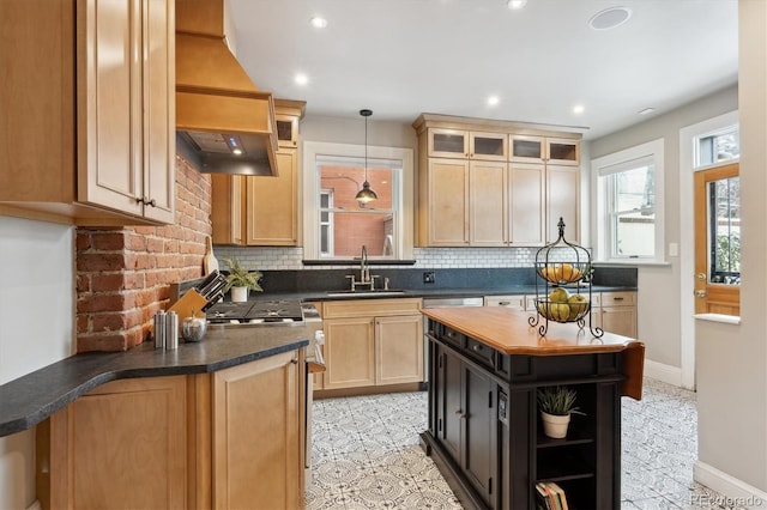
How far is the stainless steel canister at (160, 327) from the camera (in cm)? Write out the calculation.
Edge pixels: (160, 309), (158, 348)
True size ≈ 16.0 cm
Size in pixels = √((160 − 158)² + (348 − 309)²) = 39 px
Focal length ≈ 400 px
Depth = focal length × true size ÷ size in pixels = 400 × 16.0 ÷ 39 = 164.1 cm
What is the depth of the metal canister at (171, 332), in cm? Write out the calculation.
Edge pixels: (172, 311), (172, 349)
True size ≈ 16.1 cm
Size in pixels = 349 − 311 = 38 px
Depth = focal length × true size ÷ size in pixels = 400 × 16.1 ÷ 38 = 169.5 cm
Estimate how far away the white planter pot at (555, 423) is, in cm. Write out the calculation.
Edge pixels: (541, 418), (570, 418)
True size ≈ 12.9 cm
Size in pixels = 570 − 541 = 29 px
Depth = focal length × true size ÷ size in pixels = 400 × 12.9 ÷ 29 = 177.9 cm
